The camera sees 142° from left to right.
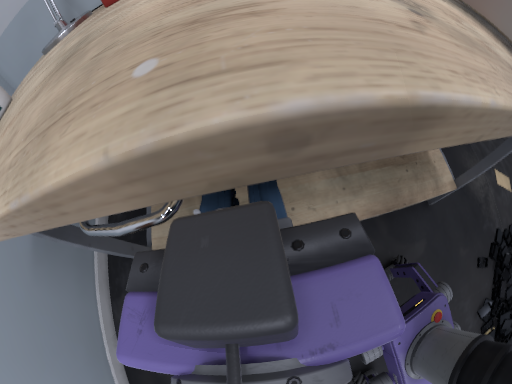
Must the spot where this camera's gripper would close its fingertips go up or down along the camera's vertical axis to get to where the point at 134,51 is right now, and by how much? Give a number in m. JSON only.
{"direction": "up", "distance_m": 0.041}

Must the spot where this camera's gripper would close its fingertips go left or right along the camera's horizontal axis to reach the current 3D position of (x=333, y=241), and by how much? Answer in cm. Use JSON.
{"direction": "right", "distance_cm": 3.9}

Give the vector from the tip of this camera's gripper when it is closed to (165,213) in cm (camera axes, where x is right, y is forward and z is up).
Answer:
(-5.5, -1.5, -3.7)

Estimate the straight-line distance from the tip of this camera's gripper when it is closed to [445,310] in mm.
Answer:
707

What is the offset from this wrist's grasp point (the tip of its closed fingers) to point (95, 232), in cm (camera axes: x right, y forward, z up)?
(-13.2, -1.3, -5.7)

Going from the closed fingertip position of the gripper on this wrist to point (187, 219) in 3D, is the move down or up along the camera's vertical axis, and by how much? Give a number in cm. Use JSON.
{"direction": "down", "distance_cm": 2.9}

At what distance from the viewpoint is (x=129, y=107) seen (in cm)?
4.9

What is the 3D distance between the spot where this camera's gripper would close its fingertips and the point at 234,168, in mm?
97

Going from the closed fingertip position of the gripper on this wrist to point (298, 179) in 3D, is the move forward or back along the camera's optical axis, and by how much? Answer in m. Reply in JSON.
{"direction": "forward", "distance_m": 0.561}

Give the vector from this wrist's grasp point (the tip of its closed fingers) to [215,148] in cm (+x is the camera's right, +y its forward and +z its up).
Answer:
(0.2, -10.7, -1.1)

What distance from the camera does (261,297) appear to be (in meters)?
0.037

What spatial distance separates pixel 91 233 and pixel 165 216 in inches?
3.38

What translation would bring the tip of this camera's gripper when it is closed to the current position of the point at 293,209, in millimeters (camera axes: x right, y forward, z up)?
(137, 524, -80)

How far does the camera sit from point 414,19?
61mm

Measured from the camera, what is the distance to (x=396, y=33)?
53 mm

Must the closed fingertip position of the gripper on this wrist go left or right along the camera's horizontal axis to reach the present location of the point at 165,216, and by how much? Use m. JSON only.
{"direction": "left", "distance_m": 0.055}

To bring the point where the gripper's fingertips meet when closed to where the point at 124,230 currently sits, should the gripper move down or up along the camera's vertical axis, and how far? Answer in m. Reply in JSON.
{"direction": "down", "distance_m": 0.052}

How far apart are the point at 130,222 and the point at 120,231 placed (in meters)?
0.013

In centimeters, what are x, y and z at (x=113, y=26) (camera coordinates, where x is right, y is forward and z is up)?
(-11.8, 10.2, 13.8)
